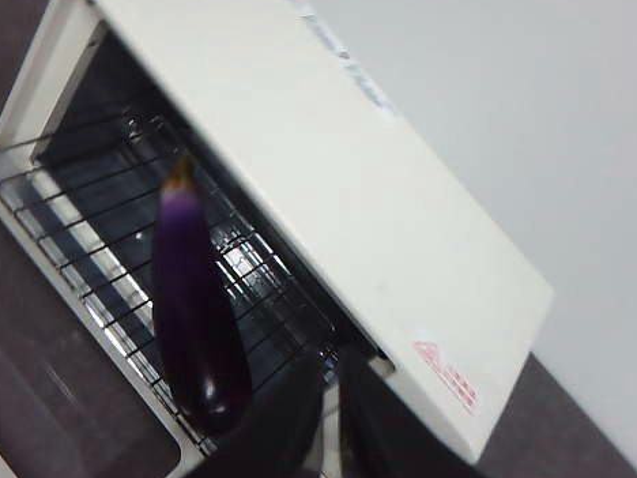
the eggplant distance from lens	0.375 meters
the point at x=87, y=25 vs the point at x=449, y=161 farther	the point at x=449, y=161
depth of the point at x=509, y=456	0.660 meters
